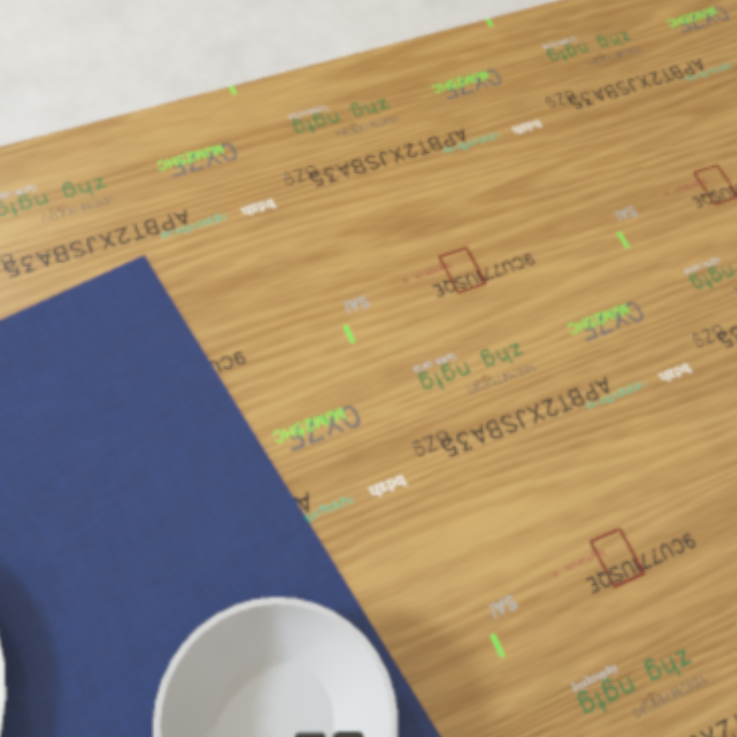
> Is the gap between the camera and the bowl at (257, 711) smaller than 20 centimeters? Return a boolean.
false
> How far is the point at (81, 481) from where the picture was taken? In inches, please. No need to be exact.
approximately 17 inches
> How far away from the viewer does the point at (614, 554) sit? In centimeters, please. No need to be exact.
approximately 45 centimeters
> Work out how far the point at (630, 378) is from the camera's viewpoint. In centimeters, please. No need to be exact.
approximately 50 centimeters
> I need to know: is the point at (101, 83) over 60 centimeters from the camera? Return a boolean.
true
